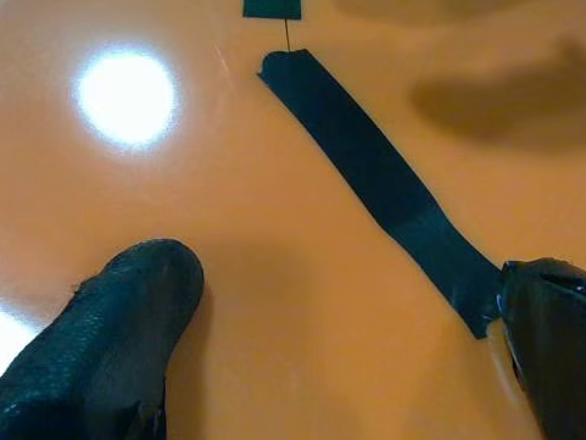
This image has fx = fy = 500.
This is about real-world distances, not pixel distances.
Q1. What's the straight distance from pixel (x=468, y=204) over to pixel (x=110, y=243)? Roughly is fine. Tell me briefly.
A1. Around 9 cm, point to point.

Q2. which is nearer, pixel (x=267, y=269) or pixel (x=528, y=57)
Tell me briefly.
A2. Pixel (x=267, y=269), by the look of it.

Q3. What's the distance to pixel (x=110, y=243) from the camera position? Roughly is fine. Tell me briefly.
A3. About 11 cm.

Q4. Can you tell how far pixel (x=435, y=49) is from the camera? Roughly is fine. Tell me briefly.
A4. Estimated at 15 cm.

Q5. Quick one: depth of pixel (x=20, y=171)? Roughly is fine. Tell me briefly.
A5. 12 cm from the camera.

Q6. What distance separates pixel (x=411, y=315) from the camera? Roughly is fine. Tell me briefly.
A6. 11 cm or so.

